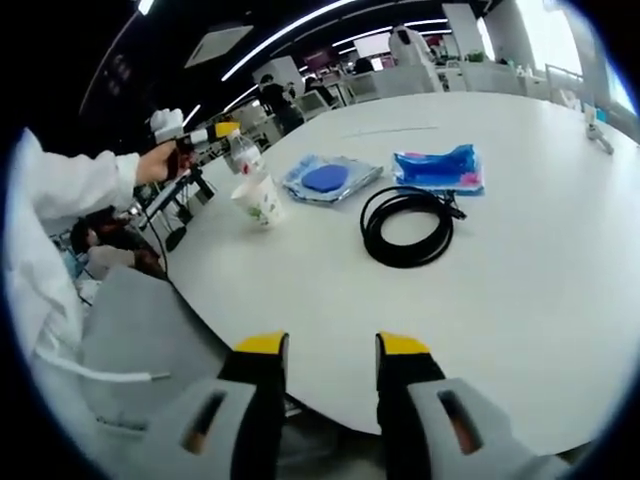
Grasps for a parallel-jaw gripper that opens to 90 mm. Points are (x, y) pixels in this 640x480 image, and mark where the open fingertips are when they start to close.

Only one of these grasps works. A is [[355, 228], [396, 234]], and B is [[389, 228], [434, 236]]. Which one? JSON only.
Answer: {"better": "A", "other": "too_narrow"}

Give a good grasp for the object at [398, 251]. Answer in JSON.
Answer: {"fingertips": [[351, 219], [408, 215]]}

